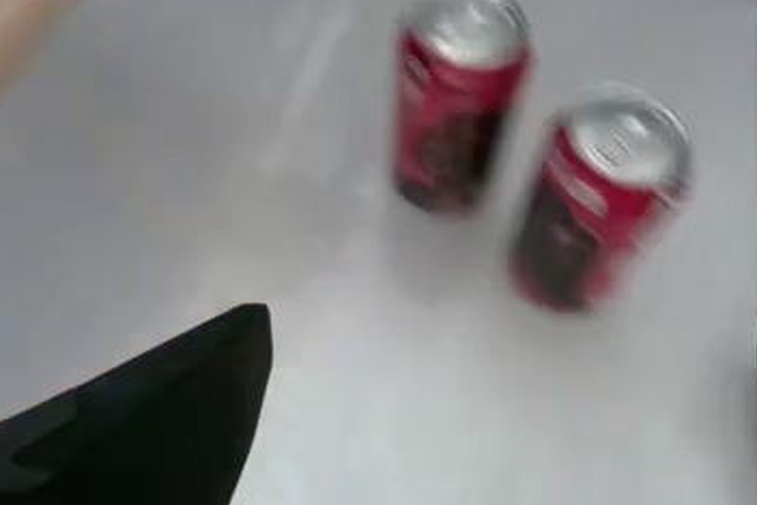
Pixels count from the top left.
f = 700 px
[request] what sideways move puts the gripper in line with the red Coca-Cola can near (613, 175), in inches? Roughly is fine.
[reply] Right 2 inches.
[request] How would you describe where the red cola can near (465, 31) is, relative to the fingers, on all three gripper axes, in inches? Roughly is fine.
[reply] Left 0 inches, then up 1 inch, then forward 9 inches.
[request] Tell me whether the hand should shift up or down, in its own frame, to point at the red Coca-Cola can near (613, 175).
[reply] In gripper coordinates, pointing straight at the red Coca-Cola can near (613, 175) requires the gripper to move down.
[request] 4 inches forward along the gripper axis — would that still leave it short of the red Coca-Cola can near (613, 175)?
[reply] Yes.
